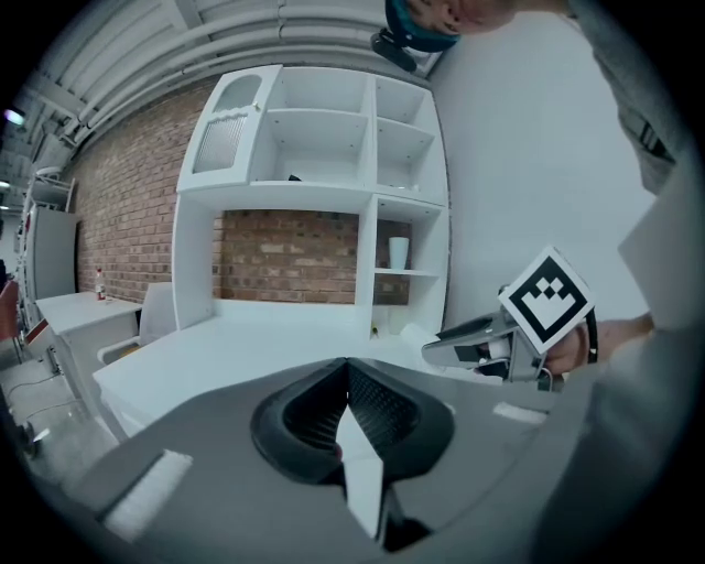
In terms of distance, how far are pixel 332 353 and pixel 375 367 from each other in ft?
1.344

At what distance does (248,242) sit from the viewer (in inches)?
28.94

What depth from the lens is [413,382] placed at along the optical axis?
0.072 meters

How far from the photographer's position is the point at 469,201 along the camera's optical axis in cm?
73.8

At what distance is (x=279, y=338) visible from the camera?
0.527m

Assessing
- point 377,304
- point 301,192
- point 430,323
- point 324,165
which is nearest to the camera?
point 301,192

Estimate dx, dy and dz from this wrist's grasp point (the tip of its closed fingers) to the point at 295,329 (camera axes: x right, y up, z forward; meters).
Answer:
(-0.216, -0.138, 0.510)

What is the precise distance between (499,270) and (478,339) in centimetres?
71.2

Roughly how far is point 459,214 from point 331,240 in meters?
0.758

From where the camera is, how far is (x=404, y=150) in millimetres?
632

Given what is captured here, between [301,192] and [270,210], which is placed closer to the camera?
[301,192]

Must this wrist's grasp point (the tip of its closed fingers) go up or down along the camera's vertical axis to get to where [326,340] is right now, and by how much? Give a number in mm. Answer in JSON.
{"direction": "down", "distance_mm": 150}

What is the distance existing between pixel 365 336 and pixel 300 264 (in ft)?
1.525

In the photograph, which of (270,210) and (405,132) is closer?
(405,132)

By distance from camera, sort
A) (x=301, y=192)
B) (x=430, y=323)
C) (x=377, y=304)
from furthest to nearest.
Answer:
1. (x=377, y=304)
2. (x=430, y=323)
3. (x=301, y=192)

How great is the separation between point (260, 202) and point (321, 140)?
1.263 ft

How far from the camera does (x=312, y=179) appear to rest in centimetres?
68.5

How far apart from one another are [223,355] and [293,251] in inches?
21.19

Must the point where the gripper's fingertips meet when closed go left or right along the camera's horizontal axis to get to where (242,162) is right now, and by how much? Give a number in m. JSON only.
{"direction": "left", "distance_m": 0.346}

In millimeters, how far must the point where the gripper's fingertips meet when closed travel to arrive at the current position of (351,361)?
11

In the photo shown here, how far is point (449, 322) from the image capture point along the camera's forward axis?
2.991ft

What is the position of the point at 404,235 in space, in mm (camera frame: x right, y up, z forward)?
(301, 249, 854)

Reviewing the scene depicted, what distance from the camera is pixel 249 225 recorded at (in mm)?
727

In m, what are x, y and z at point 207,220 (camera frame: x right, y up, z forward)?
(-0.625, 0.267, 0.580)

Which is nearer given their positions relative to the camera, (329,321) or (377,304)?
(329,321)

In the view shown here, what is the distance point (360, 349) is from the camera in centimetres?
49.2

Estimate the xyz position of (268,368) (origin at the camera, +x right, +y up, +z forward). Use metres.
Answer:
(-0.199, -0.216, 0.359)
